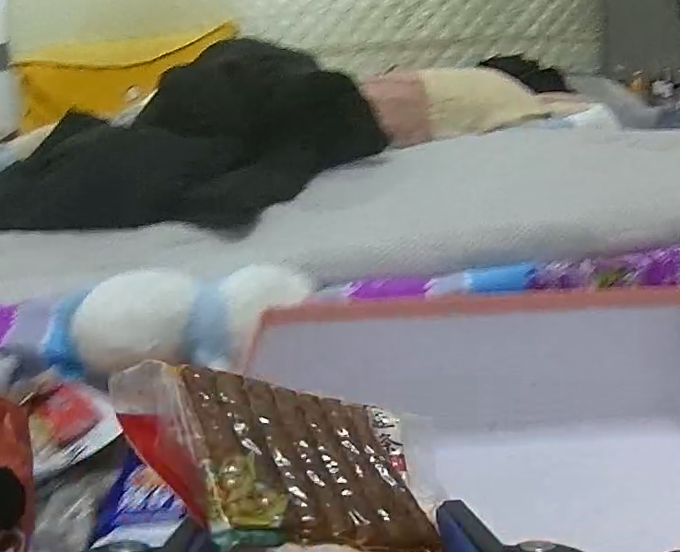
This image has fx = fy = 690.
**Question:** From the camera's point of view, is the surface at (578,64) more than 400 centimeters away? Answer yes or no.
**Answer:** No.

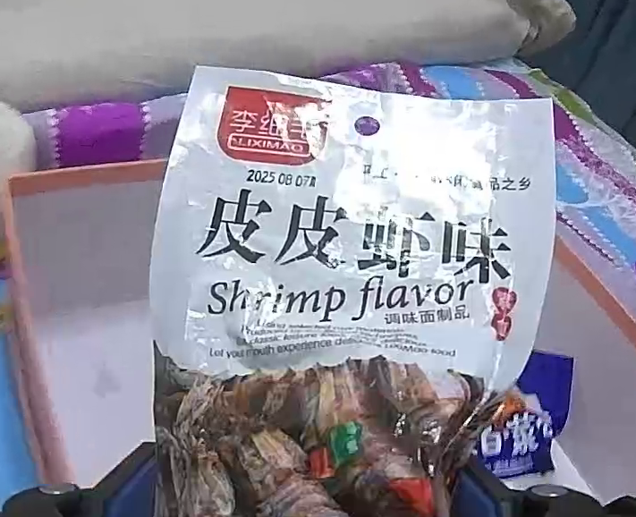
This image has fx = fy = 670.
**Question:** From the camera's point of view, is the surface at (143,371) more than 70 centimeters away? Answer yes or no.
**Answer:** No.

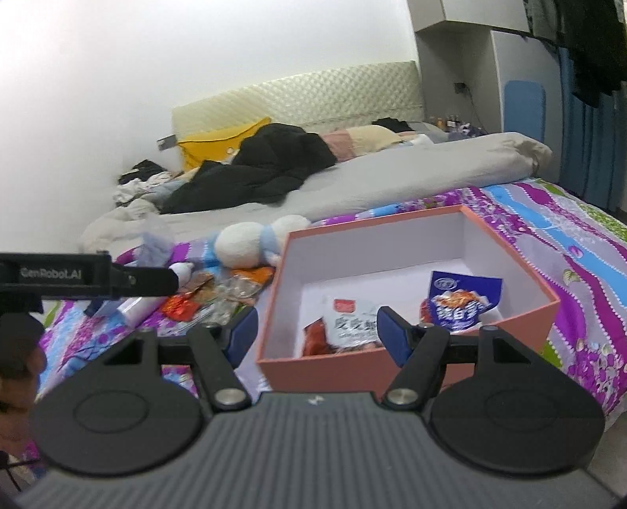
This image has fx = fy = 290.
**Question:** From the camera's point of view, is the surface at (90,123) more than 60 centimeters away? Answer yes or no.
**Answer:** Yes.

